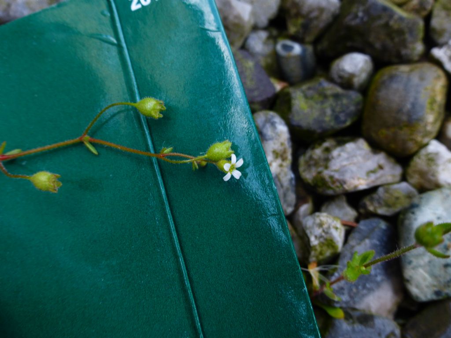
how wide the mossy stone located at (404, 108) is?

0.7 inches.

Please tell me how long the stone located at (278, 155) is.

0.9 inches.

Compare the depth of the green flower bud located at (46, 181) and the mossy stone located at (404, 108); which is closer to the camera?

The green flower bud.

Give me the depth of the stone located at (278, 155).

3.8 inches.

